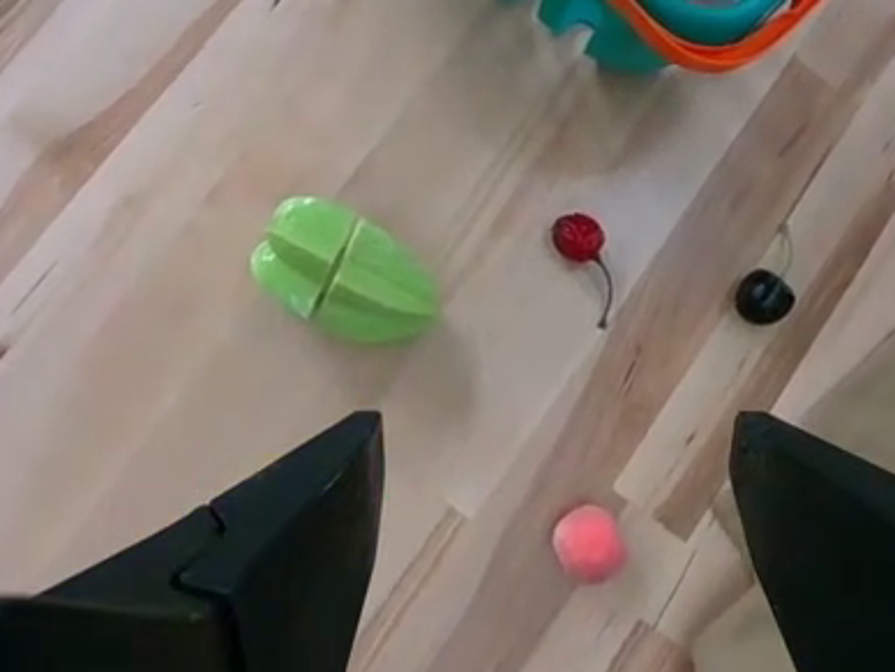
Sorting by position in the frame with the highest in the image listed first, which of the red cherry at (580,236) or the pink ball comes first?
The red cherry

Someone behind the camera has a finger on the pink ball. Should I tell them to slide it right or left to reach the dark cherry at (764,292)?
Right

If I stand where the camera is, which way do I move my hand to go from the dark cherry at (764,292) to the red cherry at (580,236), right or left?
Left

Which side edge, right or left, could the pink ball reach only after the longer sideways trip?
Left

Suppose the image is rotated 180 degrees. Which of the pink ball or the dark cherry at (764,292) would end up nearer the top edge?
The pink ball

